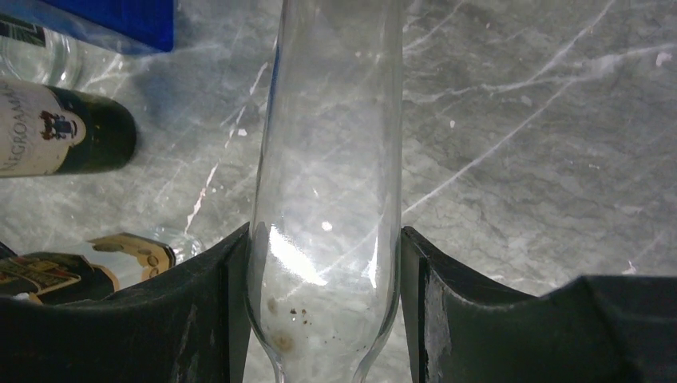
camera depth of the spot at pixel (89, 70) = 0.340 metres
extra camera distance the spot at pixel (380, 196) compared to the spot at pixel (153, 338) = 0.065 metres
the spot at pixel (425, 124) depth estimate = 0.271 metres
distance camera to the spot at pixel (314, 176) = 0.125 metres
estimated depth of the spot at pixel (91, 53) = 0.337 metres
measured depth of the spot at pixel (573, 96) = 0.245 metres
true distance the spot at pixel (153, 338) to the spot at pixel (573, 96) = 0.286 metres
